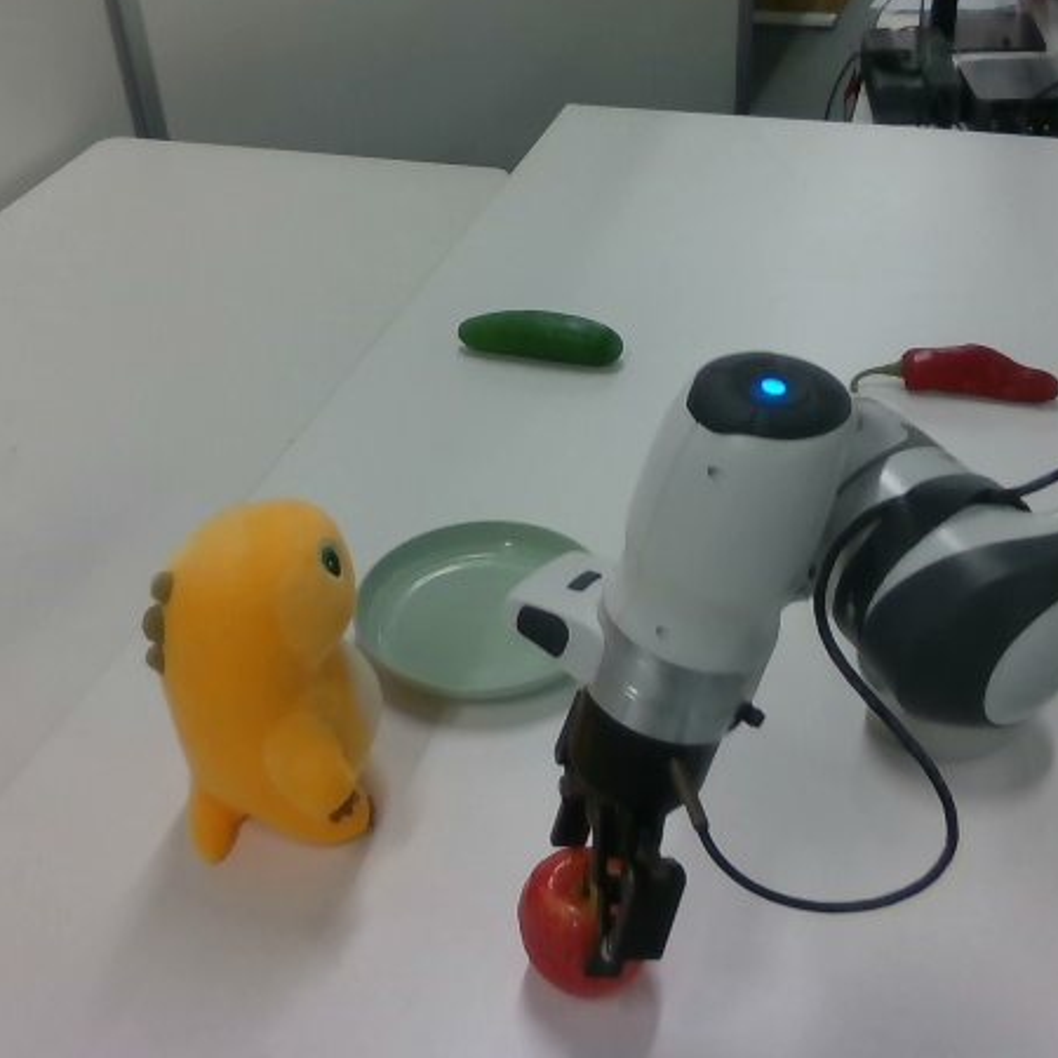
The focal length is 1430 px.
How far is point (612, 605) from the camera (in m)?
0.674
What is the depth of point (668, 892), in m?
0.706
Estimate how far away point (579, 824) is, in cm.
83.6
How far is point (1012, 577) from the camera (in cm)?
59.9
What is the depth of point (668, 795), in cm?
71.2
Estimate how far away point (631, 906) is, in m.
0.706
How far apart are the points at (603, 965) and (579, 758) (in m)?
0.119
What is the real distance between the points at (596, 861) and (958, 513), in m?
0.261
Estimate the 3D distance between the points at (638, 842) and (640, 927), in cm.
4.1
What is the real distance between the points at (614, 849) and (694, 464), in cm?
23.0
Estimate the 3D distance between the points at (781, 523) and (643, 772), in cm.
16.0
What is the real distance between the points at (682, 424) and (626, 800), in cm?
20.6
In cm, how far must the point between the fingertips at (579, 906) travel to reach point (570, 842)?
4.4
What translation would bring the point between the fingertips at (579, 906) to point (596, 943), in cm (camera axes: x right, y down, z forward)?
0.5, 0.3, -5.9
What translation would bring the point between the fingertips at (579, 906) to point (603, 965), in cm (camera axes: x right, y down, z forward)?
0.9, 1.4, -5.9
